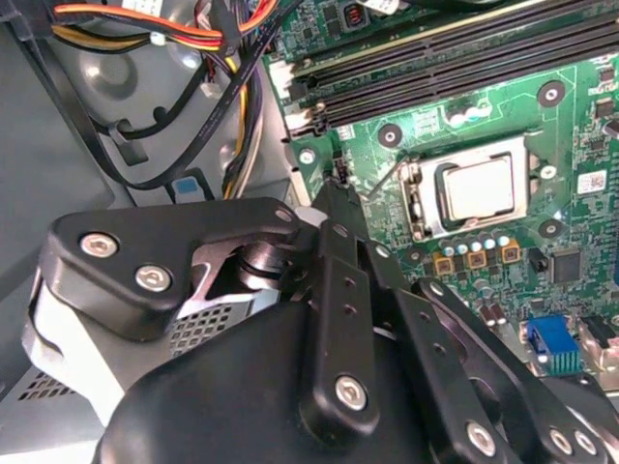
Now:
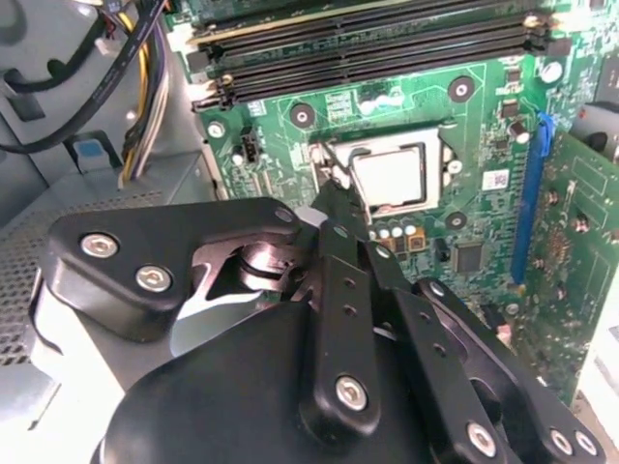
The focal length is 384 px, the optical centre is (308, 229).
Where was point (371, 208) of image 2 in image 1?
[458, 222]
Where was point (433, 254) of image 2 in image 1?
[527, 265]
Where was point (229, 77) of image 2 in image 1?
[322, 105]
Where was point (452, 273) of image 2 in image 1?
[548, 284]
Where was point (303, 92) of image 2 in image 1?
[391, 112]
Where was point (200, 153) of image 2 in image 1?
[289, 180]
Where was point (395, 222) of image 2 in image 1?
[485, 234]
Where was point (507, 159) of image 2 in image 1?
[603, 160]
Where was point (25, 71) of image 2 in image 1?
[134, 120]
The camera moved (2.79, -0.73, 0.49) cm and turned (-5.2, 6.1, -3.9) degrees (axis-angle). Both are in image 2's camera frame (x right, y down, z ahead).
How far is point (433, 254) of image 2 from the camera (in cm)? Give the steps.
In image 1: (527, 265)
Lens distortion: small
Without the rotation = (527, 265) rotated by (5.2, -6.1, 3.9) degrees = (473, 242)
Parallax in x = 473 − 433 = 40 px
Pixels from centre = 473 − 308 = 165 px
Depth = (focal length × move right − pixels from centre × move ahead) ÷ parallax = (384 × 2.79 − 165 × 0.49) ÷ 40 = (1071.36 − 80.85) ÷ 40 = 990.51 ÷ 40 = 24.8 cm
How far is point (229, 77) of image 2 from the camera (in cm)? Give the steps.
In image 1: (322, 105)
Lens distortion: small
Without the rotation = (322, 105) rotated by (5.2, -6.1, 3.9) degrees = (291, 65)
Parallax in x = 291 − 229 = 62 px
Pixels from centre = 291 − 308 = -17 px
Depth = (focal length × move right − pixels from centre × move ahead) ÷ parallax = (384 × 2.79 − (-17) × 0.49) ÷ 62 = (1071.36 − (-8.33)) ÷ 62 = 1079.69 ÷ 62 = 17.4 cm
